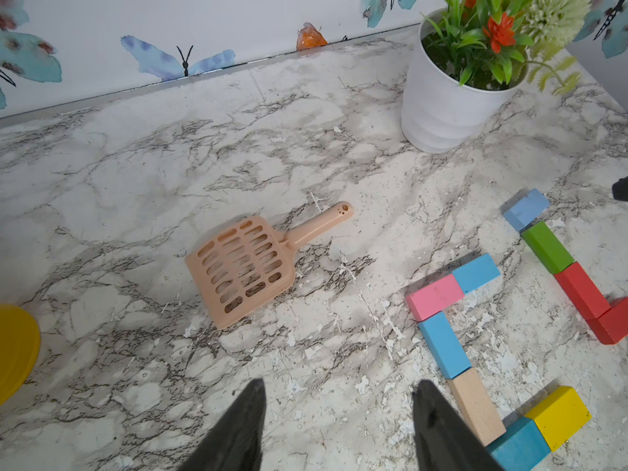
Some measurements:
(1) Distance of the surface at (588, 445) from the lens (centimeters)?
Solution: 24.6
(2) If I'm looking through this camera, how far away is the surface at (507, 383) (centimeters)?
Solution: 26.6
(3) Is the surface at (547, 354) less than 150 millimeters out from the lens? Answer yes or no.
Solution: no
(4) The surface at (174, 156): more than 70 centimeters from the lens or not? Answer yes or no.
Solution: no
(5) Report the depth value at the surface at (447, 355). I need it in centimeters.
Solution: 26.2
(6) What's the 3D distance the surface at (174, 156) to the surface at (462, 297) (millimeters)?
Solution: 383
